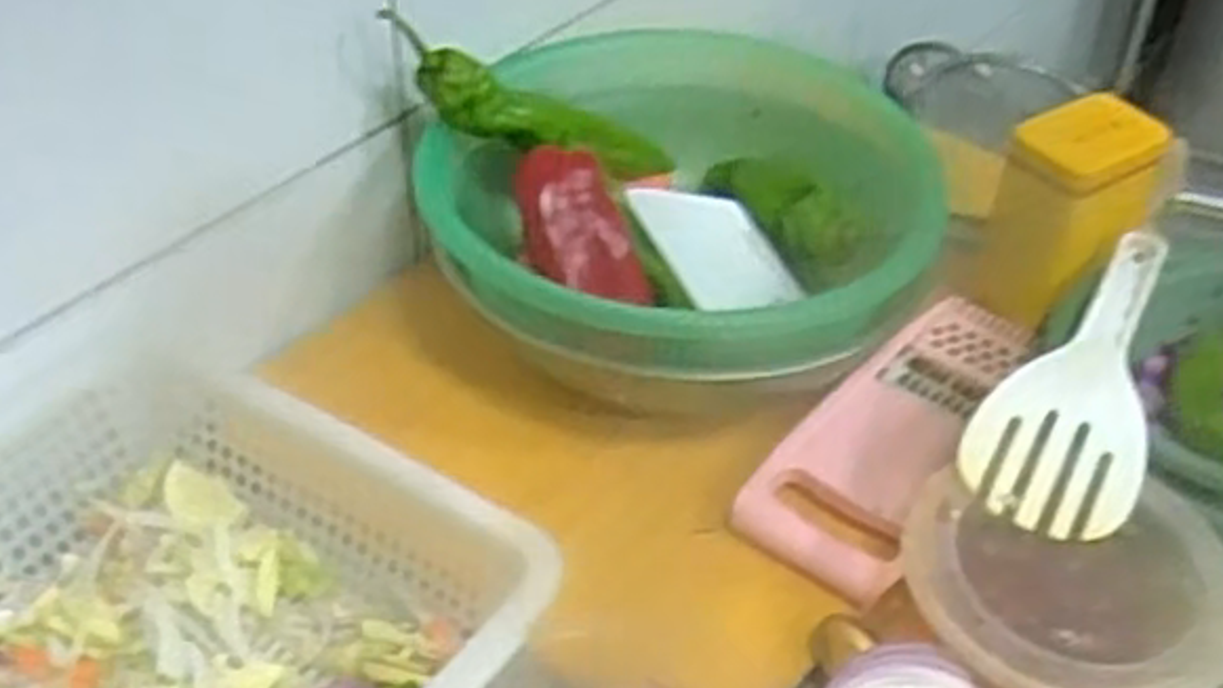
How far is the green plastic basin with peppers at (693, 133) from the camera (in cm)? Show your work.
Endpoints: (411, 198), (945, 230)
Physical size ≈ 34.5 cm
Apparent size = sqrt((945 - 411)^2 + (230 - 198)^2) = 535 px
Focal length ≈ 1380 px
Distance = focal length * physical size / apparent size = 1380 * 34.5 / 535 = 89.0 cm
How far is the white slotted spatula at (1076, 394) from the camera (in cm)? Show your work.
Endpoints: (1168, 245), (963, 485)
Physical size ≈ 17.9 cm
Apparent size = sqrt((1168 - 963)^2 + (485 - 245)^2) = 316 px
Distance = focal length * physical size / apparent size = 1380 * 17.9 / 316 = 78.2 cm
